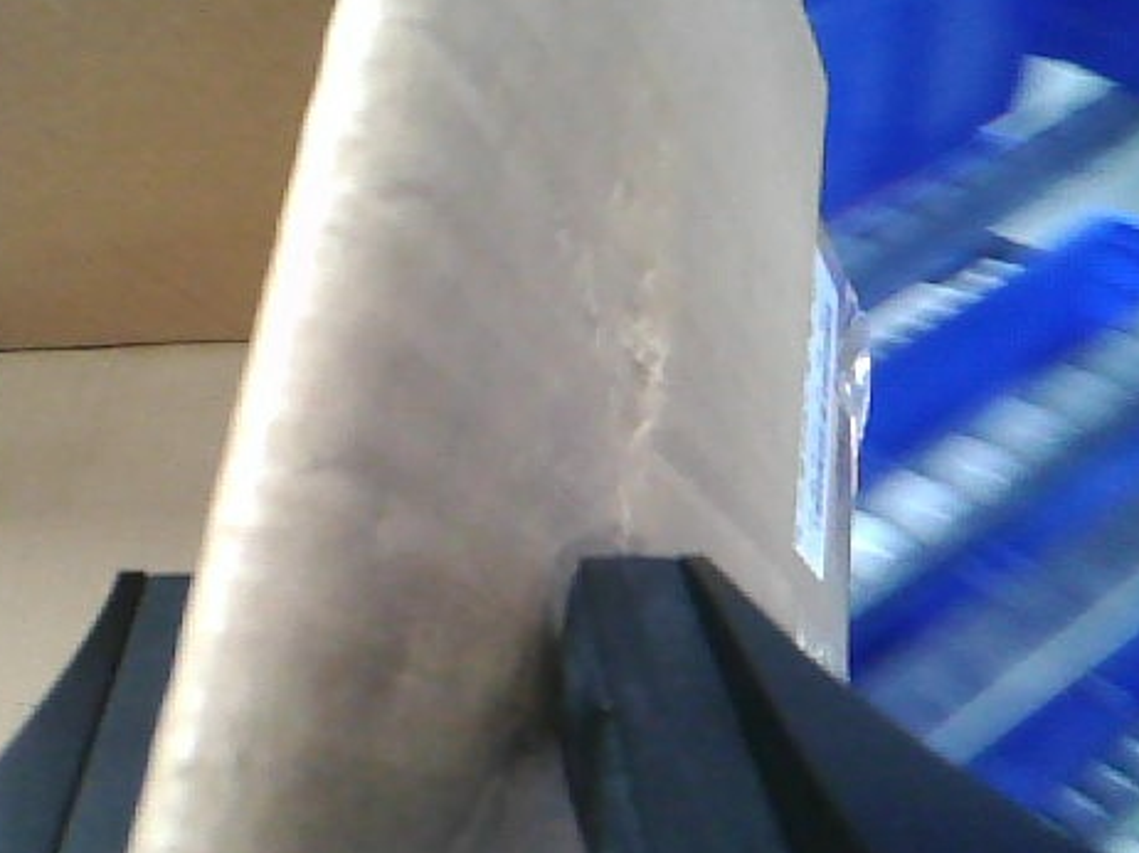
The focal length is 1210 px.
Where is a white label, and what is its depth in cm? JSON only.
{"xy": [817, 489], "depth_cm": 20.6}
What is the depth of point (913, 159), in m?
0.729
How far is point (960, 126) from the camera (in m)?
0.735
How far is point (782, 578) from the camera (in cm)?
18.0
